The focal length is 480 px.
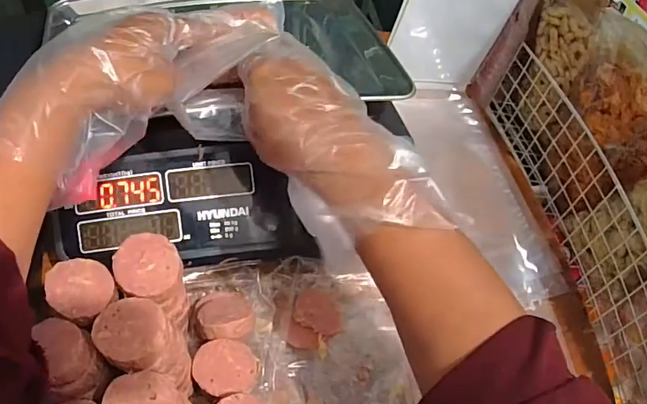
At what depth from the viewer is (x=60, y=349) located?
9.08 inches

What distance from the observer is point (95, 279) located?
26.7 cm

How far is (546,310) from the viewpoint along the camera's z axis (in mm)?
453

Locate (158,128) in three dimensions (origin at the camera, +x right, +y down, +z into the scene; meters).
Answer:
(-0.135, -0.066, 0.390)

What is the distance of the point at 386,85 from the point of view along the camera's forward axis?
430mm

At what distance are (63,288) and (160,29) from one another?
179 millimetres

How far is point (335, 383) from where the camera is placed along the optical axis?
365 mm

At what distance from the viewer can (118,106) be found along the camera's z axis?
0.262 m

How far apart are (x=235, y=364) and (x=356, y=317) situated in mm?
125

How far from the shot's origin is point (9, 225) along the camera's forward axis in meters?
0.186

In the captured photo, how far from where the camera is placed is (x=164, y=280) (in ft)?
0.923

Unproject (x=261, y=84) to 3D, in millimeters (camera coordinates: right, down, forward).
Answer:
(-36, -75, 300)

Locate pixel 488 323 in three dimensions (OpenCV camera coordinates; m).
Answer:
(0.087, 0.055, 0.231)

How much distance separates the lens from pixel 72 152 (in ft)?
0.769
